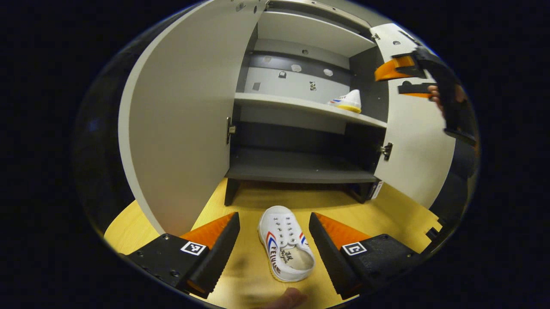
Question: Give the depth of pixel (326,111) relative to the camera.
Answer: Approximately 0.302 meters

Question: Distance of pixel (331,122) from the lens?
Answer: Approximately 0.543 meters

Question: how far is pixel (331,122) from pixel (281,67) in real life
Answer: Approximately 0.337 meters

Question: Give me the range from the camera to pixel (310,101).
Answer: Approximately 0.281 meters

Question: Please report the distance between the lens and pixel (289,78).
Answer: Approximately 0.464 meters

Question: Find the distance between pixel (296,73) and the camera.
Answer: Approximately 0.458 meters

